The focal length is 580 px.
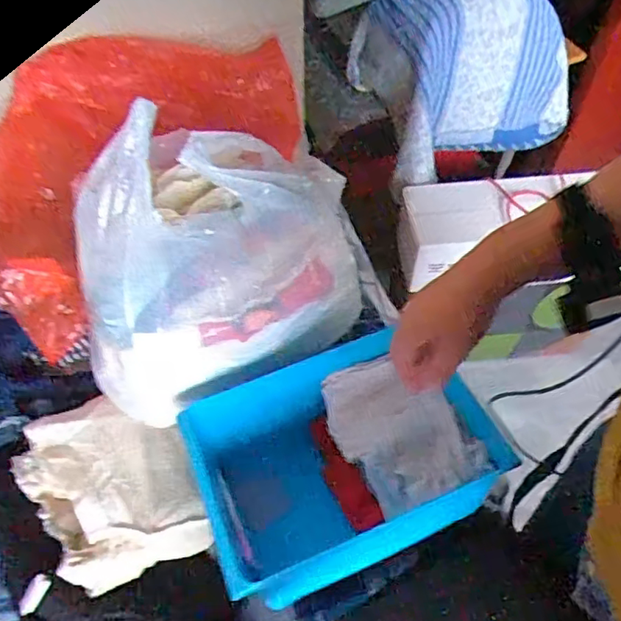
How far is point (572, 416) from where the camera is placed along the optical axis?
635 millimetres

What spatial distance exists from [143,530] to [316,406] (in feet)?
0.687

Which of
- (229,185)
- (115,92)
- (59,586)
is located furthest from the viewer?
(115,92)

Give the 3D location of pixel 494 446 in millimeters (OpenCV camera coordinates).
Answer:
(172, 127, 544)

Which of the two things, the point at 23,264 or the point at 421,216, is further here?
the point at 421,216

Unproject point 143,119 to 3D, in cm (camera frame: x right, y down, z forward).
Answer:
(-14.8, -16.9, 51.5)

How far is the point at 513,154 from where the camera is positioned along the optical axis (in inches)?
53.65

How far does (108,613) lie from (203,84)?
0.647 meters

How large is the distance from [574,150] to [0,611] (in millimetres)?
1468

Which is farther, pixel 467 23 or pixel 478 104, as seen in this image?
pixel 478 104

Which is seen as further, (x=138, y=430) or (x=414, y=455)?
(x=138, y=430)

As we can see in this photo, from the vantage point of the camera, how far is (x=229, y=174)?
0.598m

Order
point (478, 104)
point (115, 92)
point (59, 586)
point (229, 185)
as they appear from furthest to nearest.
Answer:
point (478, 104) → point (115, 92) → point (229, 185) → point (59, 586)

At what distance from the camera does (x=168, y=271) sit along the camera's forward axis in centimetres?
54.2

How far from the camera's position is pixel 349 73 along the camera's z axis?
1149mm

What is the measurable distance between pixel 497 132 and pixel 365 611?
104.9 centimetres

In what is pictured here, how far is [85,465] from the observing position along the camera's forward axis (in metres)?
0.603

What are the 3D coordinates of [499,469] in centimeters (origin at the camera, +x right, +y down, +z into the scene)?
(17.3, 14.5, 53.1)

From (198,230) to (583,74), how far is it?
4.104ft

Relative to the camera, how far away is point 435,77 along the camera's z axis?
41.65 inches

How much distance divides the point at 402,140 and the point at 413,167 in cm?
6.7

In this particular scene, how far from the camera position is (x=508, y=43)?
1.111m

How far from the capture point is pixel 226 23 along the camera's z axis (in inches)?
26.58
